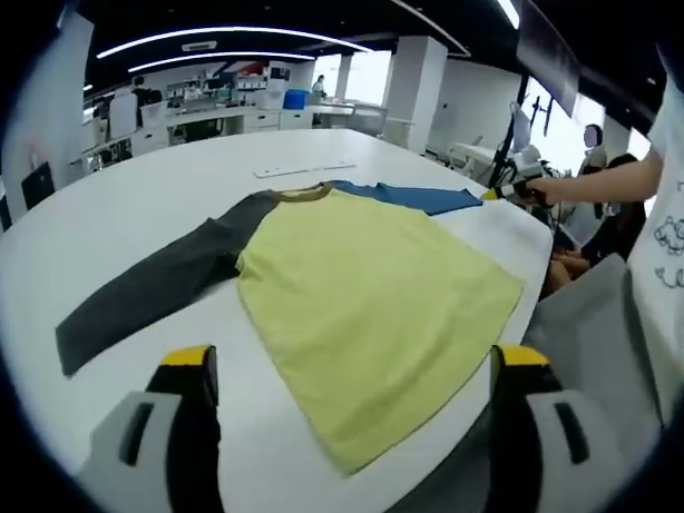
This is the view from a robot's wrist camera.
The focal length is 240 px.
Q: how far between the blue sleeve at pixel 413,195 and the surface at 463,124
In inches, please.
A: 202.7 in
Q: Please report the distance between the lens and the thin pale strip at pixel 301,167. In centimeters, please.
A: 58.6 cm
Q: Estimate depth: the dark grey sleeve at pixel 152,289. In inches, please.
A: 8.5 in
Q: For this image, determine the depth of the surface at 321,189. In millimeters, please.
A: 466 mm
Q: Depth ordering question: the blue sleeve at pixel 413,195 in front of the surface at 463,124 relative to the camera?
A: yes
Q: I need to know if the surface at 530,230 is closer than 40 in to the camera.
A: yes
